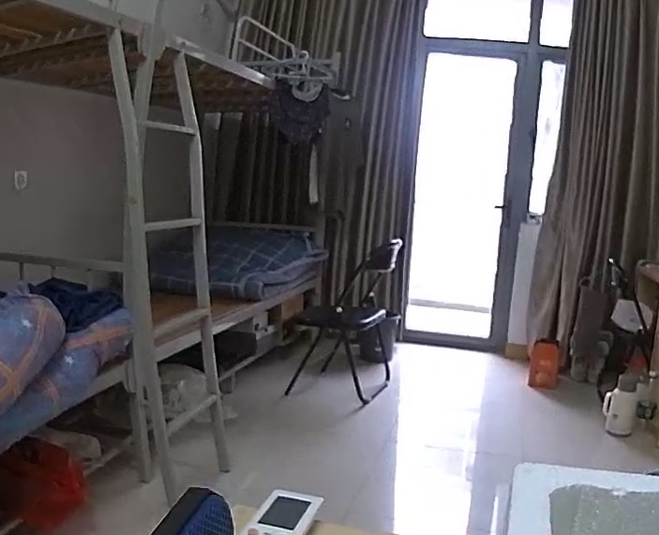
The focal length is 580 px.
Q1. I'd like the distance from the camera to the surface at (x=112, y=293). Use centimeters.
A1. ~181.4 centimeters

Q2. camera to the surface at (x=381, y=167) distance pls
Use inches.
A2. ~142.2 inches

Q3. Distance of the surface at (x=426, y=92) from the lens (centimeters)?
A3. ~366.7 centimeters

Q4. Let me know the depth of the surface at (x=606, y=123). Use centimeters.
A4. ~313.5 centimeters

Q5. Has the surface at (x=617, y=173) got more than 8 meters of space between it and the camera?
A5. no

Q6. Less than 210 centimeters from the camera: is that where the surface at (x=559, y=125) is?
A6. no

